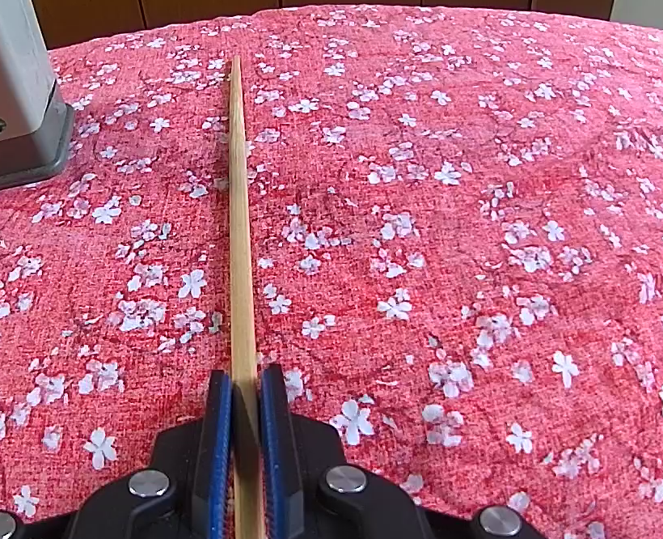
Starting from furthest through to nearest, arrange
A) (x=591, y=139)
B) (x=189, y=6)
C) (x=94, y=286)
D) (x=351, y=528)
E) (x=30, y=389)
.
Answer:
(x=189, y=6) → (x=591, y=139) → (x=94, y=286) → (x=30, y=389) → (x=351, y=528)

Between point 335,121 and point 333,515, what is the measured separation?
175 millimetres

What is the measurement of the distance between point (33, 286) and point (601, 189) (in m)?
0.230

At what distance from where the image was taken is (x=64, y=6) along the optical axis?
108.8 centimetres

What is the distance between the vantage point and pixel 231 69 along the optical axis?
0.241 m

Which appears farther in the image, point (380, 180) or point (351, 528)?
point (380, 180)

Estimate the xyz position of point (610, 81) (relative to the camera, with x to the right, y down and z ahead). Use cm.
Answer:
(18.0, -11.4, 26.3)

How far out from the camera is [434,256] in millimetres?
165

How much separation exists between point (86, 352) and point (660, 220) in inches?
9.04

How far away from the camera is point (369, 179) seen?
19.1 cm

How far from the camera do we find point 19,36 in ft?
0.503

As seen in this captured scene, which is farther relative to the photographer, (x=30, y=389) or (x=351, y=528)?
(x=30, y=389)

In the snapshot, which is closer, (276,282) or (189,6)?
(276,282)

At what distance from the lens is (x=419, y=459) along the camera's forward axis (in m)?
0.120

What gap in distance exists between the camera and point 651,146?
22.0cm

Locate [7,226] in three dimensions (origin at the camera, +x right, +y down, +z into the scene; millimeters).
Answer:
(-127, -17, 167)

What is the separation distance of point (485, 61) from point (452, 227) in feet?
0.464

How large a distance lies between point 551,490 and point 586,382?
3.6 cm

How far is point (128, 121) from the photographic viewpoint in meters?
0.213

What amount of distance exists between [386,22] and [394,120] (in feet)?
0.379

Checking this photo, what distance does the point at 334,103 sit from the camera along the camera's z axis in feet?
0.735

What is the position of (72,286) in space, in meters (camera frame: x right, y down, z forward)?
(-0.086, 0.006, 0.151)

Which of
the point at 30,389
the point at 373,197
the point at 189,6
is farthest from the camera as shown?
the point at 189,6
